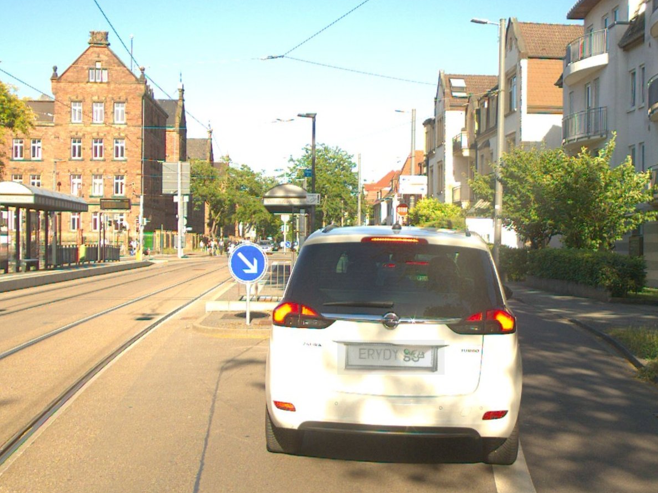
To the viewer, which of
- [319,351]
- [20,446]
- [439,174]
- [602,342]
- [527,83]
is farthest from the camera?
[439,174]

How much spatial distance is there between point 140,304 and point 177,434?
48.9ft

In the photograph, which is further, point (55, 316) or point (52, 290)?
point (52, 290)

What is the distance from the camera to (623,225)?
93.1 feet

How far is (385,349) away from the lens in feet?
19.6

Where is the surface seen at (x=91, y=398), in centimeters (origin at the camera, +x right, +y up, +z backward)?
(-231, -141, -880)

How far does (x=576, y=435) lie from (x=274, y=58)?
1527cm

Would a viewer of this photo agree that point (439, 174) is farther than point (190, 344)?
Yes

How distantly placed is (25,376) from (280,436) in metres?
5.45

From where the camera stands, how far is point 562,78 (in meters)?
41.0

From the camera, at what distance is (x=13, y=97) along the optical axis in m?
57.2

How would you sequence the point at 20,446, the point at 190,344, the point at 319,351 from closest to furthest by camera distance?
1. the point at 319,351
2. the point at 20,446
3. the point at 190,344

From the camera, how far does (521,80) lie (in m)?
49.6

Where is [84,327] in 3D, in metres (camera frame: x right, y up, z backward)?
(-4.33, -1.37, -15.99)

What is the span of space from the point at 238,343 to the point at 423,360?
25.6 ft

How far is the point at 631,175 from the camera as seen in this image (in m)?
34.2

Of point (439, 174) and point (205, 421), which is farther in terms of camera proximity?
point (439, 174)

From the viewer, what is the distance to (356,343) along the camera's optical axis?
19.3ft

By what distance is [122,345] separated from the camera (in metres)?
13.5

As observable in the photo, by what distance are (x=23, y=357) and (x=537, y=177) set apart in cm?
2211

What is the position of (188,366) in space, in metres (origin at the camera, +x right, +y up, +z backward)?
(-1.71, -1.40, -11.04)

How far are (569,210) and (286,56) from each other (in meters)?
11.9

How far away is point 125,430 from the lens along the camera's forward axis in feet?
24.2
